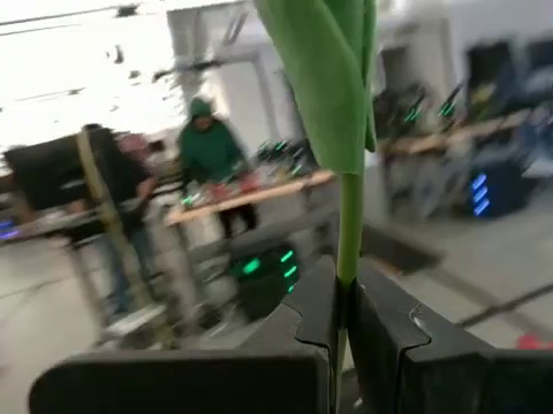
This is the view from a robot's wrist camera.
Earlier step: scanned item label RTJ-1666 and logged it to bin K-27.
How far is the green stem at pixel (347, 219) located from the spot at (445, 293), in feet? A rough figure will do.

Straight line: 9ft.

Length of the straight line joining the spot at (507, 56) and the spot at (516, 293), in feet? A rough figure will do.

Around 9ft, point to point.

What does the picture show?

A dark gripper holds a thin green stem with a green leafy or petal-like top, in front of a blurry workshop-like room with people and tables.

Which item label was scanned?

The scanned item label was RTJ-1666.

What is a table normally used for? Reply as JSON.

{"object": "table", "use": "holding things at a convenient height for working"}

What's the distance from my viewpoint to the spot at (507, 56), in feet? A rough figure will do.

12ft or so.

